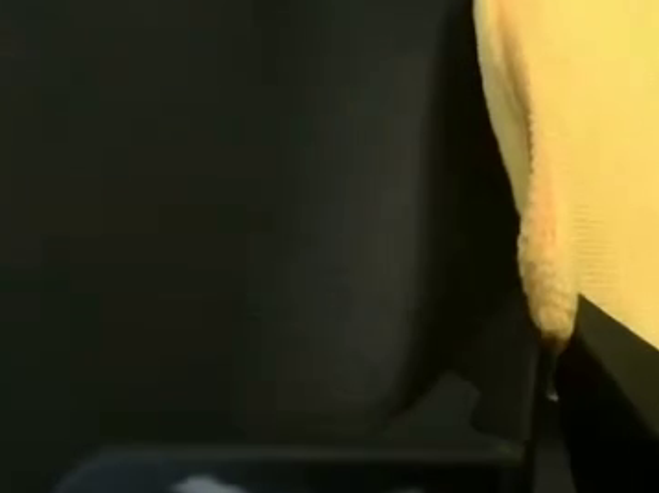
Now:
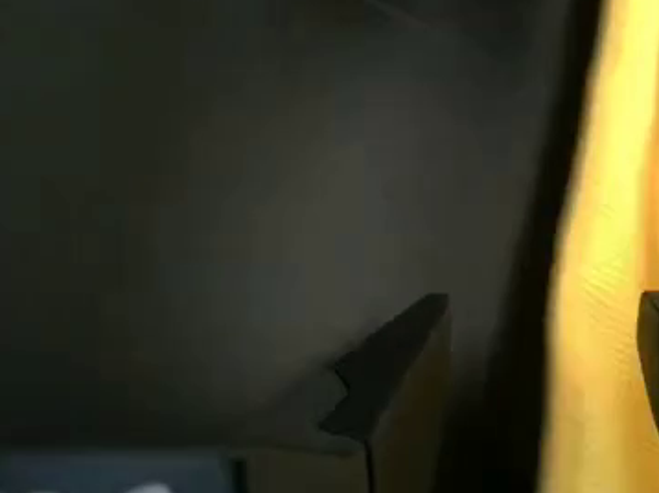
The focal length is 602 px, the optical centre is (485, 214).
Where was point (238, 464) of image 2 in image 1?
on the gripper
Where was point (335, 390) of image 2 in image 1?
on the gripper
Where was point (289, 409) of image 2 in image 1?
on the gripper
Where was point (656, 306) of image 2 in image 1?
on the gripper
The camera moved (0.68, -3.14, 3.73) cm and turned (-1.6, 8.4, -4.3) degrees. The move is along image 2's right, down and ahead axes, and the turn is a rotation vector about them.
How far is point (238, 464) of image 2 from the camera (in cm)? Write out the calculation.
Match in image 1: it moves with the camera, so can't triangulate
Depth: about 3.5 cm
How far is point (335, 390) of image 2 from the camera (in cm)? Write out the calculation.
Match in image 1: it moves with the camera, so can't triangulate
Depth: about 6.7 cm
